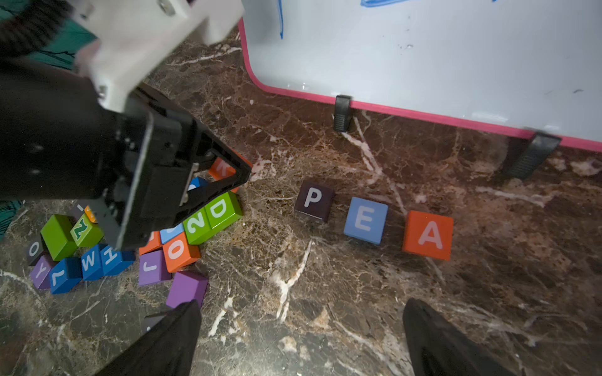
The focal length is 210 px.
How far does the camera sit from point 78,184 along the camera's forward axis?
9.4 centimetres

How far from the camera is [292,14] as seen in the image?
0.174 metres

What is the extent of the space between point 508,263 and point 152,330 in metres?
0.219

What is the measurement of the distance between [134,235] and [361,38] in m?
0.192

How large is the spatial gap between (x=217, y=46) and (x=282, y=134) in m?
0.185

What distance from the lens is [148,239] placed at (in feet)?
0.361

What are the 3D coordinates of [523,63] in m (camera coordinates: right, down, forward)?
(0.141, -0.076, 0.132)

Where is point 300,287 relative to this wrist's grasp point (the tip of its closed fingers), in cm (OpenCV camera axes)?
(0.2, 2.8, 9.5)

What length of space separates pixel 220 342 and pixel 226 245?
0.083 m

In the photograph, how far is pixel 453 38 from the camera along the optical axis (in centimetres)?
13.9

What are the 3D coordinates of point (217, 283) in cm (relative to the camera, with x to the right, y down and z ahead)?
(-8.1, 8.6, 21.4)

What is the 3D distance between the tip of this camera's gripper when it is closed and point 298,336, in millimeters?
106

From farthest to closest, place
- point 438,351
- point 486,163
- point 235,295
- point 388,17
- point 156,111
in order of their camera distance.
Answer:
1. point 235,295
2. point 486,163
3. point 388,17
4. point 156,111
5. point 438,351

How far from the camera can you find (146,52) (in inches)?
3.71

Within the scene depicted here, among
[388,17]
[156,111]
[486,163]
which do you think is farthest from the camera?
[486,163]

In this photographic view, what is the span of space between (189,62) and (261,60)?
0.177 m

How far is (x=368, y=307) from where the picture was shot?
0.171 metres

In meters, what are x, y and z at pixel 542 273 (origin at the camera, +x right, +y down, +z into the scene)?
(0.170, 0.052, 0.146)

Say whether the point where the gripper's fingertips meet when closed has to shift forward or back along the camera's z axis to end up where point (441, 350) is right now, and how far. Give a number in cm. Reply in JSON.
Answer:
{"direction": "back", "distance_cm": 2.5}

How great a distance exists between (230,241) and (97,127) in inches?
5.89

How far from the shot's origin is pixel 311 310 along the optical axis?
0.182 meters

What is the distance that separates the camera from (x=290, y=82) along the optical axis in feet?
0.684

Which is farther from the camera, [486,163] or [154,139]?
[486,163]

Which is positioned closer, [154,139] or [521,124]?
[154,139]

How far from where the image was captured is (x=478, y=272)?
15.6 cm

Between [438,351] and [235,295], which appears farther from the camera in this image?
[235,295]

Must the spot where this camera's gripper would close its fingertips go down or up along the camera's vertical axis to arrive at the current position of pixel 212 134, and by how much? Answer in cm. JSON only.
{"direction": "up", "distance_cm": 8.3}
